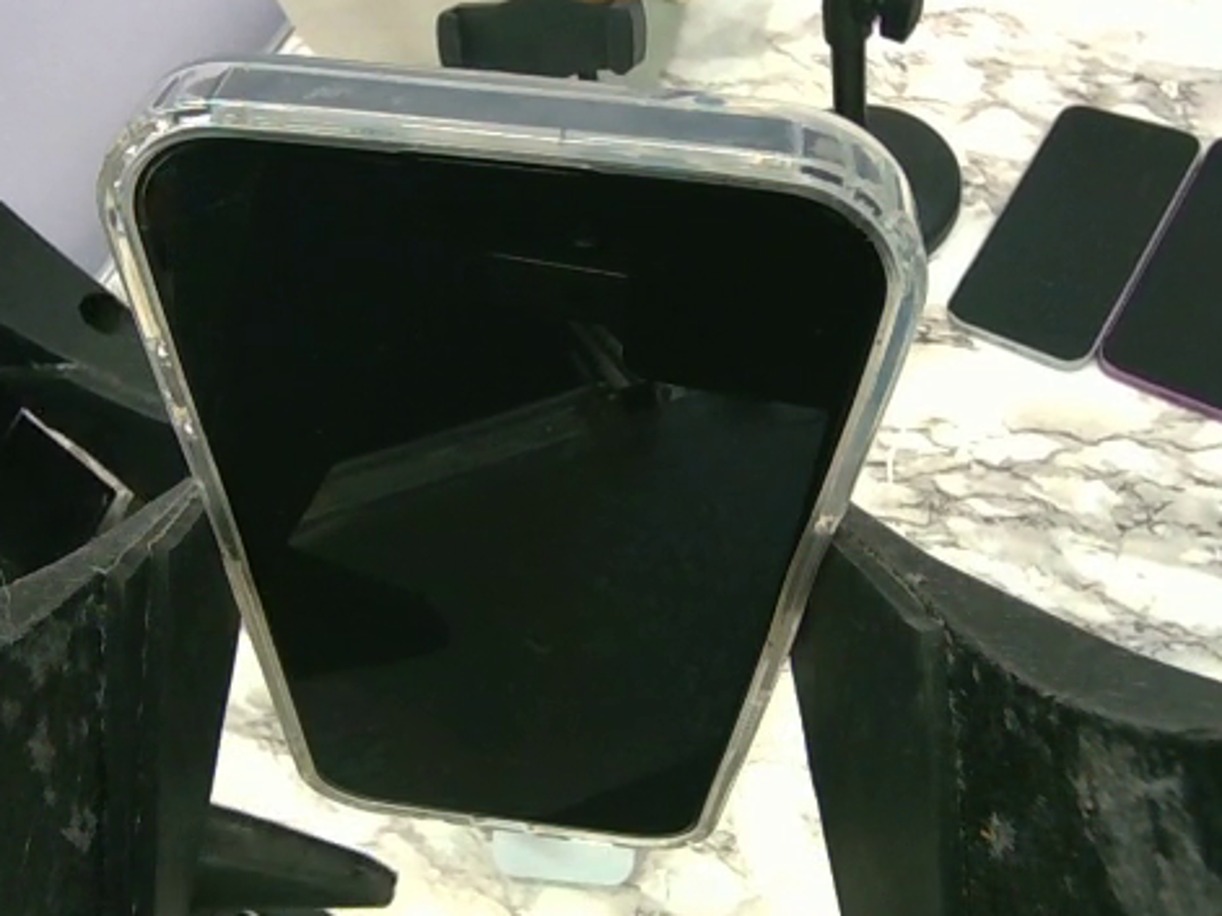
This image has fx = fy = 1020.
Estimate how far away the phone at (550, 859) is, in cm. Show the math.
True span ≈ 6.4 cm
Edges: (492, 854), (634, 868)
Apparent span = √((634 − 492)² + (868 − 854)²) = 143 px
Depth = focal length × true span / apparent span = 1020 × 6.4 / 143 = 45.7 cm
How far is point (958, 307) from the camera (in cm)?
50.6
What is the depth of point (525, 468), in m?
0.113
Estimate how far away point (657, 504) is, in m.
0.115
